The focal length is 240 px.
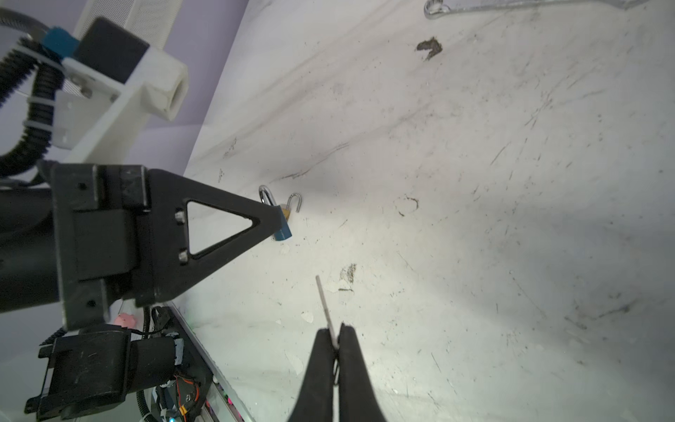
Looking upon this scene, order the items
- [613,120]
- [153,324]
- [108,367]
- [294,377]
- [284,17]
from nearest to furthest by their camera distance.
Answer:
1. [613,120]
2. [294,377]
3. [108,367]
4. [153,324]
5. [284,17]

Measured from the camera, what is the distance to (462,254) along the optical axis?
193 millimetres

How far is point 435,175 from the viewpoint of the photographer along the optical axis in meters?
0.222

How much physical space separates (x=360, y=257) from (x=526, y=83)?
20.4 cm

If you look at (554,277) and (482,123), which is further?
(482,123)

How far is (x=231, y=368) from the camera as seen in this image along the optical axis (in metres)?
0.309

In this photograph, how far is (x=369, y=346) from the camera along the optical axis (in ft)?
0.711

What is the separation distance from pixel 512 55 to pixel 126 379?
0.538 meters

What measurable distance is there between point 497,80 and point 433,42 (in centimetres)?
8.7

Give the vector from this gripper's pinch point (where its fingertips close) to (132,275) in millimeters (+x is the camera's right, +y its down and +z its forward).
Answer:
(-100, -17, 24)

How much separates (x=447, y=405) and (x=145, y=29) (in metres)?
0.609

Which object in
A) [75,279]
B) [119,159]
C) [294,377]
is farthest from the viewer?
[294,377]

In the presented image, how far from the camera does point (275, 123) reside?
0.396 meters

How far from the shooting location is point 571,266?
0.156 metres

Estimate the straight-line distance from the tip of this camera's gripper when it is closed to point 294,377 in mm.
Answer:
203

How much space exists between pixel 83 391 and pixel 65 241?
0.296m

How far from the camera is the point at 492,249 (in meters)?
0.183

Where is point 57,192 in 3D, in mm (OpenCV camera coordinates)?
(-109, -4, 93)

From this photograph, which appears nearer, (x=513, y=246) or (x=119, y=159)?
(x=119, y=159)

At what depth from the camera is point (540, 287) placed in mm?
162

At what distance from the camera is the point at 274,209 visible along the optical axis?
6.72 inches

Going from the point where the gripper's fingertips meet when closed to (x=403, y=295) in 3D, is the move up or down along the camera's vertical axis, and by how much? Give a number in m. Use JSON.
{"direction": "down", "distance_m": 0.026}

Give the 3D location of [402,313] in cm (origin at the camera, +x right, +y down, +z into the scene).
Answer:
(6.0, 9.0, 20.8)

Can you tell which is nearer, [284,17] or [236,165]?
[236,165]

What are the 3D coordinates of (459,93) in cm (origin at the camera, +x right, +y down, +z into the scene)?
(12.2, -10.1, 22.9)

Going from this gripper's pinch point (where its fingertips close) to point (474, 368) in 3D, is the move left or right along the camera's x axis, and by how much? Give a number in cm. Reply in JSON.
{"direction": "right", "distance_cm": 10.3}

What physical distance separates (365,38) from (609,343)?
36.2 centimetres
